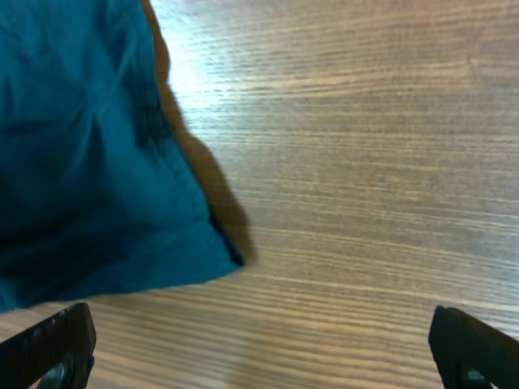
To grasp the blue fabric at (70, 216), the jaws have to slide left.
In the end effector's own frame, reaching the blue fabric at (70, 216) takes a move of 0.161 m left, 0.062 m down and 0.174 m forward.
